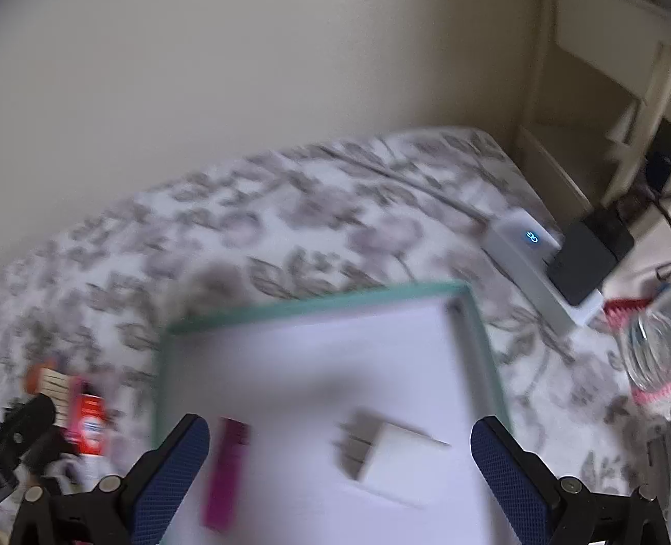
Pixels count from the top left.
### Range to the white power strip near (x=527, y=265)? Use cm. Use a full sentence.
The distance between the camera and the white power strip near (x=527, y=265) comes out to 22.0 cm.

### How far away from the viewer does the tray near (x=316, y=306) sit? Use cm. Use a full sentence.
The camera is separated from the tray near (x=316, y=306) by 22.0 cm.

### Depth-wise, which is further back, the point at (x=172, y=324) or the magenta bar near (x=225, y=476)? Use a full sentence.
Looking at the point at (x=172, y=324) and the magenta bar near (x=225, y=476), the one further back is the point at (x=172, y=324).

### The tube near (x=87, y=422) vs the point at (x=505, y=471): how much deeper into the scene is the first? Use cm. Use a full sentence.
The distance from the camera to the tube near (x=87, y=422) exceeds that to the point at (x=505, y=471) by 11.3 cm.

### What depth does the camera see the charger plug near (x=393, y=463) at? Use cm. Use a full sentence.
From the viewpoint of this photo, the charger plug near (x=393, y=463) is 14.7 cm away.

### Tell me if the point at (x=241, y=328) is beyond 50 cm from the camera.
Nope

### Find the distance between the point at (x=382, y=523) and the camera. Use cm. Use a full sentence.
The depth of the point at (x=382, y=523) is 14.7 cm.

